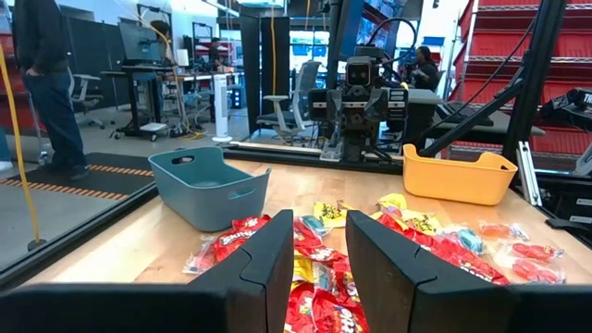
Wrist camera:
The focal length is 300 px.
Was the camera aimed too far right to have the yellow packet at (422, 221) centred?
no

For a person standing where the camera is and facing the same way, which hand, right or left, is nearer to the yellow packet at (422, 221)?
right

